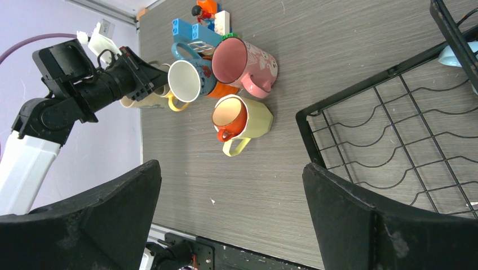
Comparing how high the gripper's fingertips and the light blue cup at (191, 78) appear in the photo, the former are lower.
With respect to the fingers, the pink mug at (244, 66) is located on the right.
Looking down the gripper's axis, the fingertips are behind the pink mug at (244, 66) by 11.2 in.
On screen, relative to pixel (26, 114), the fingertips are lower.
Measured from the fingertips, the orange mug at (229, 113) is 11.8 in away.
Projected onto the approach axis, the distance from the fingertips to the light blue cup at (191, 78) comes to 12.6 in.
